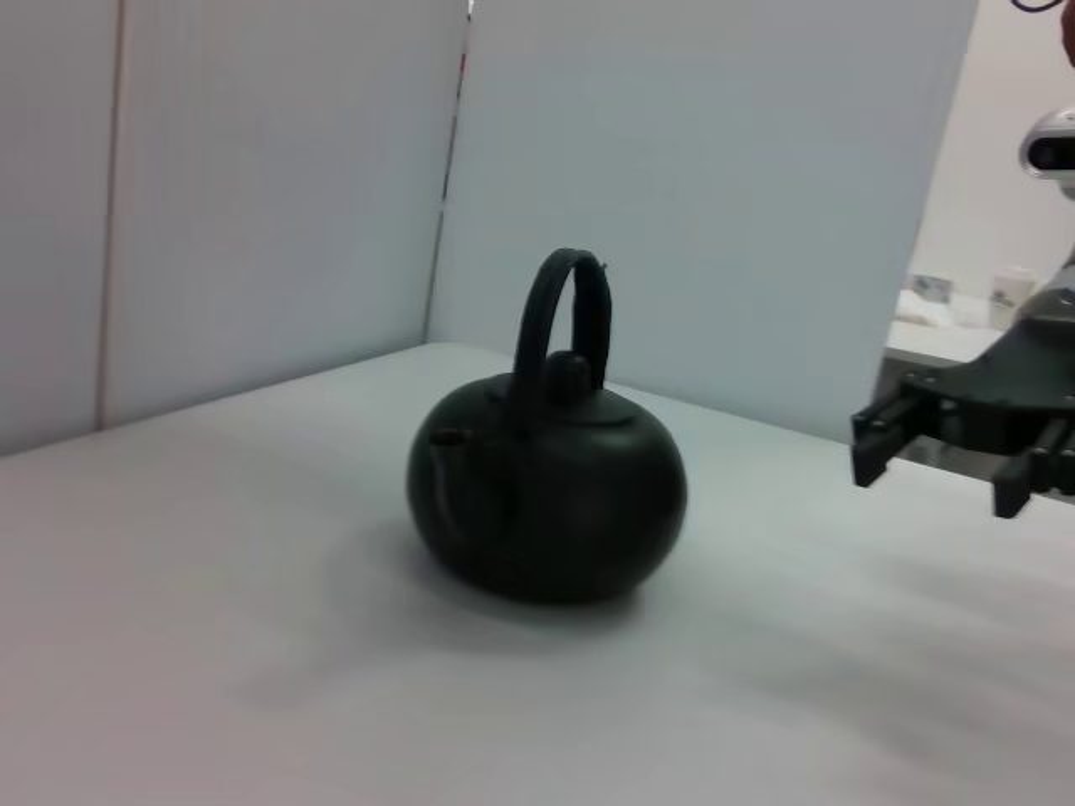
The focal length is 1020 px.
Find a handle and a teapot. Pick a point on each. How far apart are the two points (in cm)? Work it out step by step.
Handle: pixel (592, 334), depth ~ 49.9 cm
Teapot: pixel (546, 482), depth ~ 43.1 cm
Difference in the image plane ~ 7.1 cm
Depth difference = 49.9 - 43.1 = 6.8 cm
Distance = sqrt(difference in the image plane**2 + depth difference**2) = sqrt(7.1**2 + 6.8**2) = 9.8 cm
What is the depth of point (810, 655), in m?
0.462
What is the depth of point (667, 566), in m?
0.532
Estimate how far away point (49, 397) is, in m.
0.552
